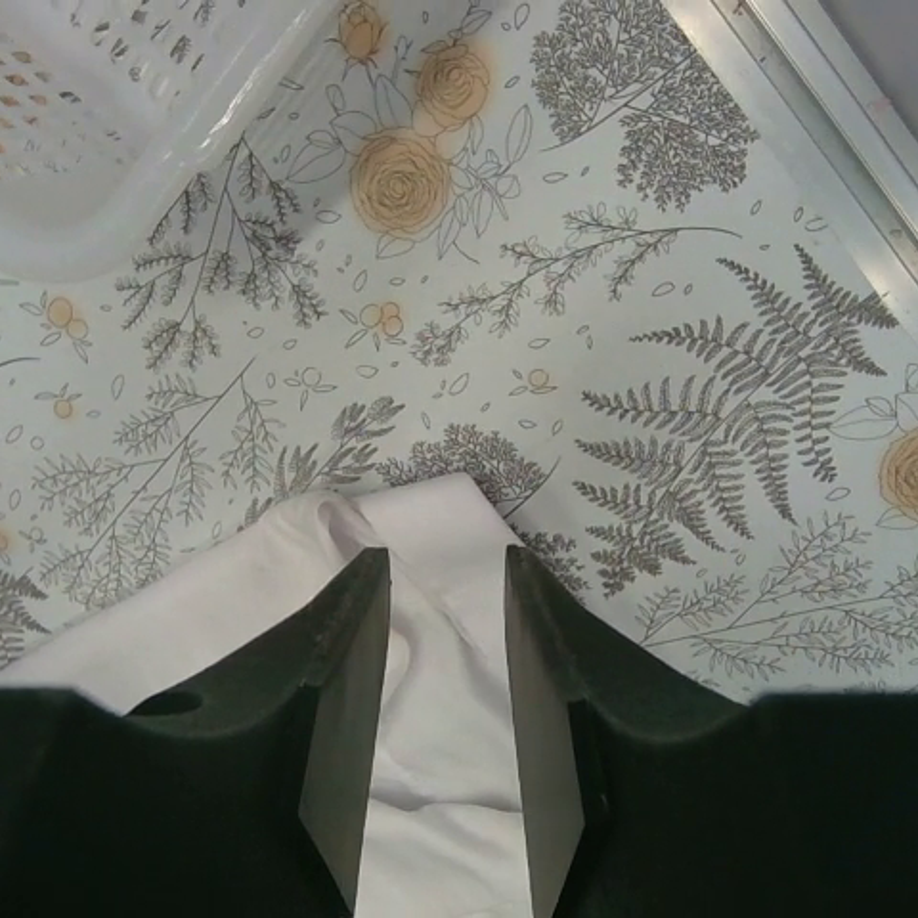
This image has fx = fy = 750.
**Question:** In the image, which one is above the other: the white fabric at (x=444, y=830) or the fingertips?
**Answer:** the fingertips

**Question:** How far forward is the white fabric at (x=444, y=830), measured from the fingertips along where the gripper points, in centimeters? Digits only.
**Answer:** 1.8

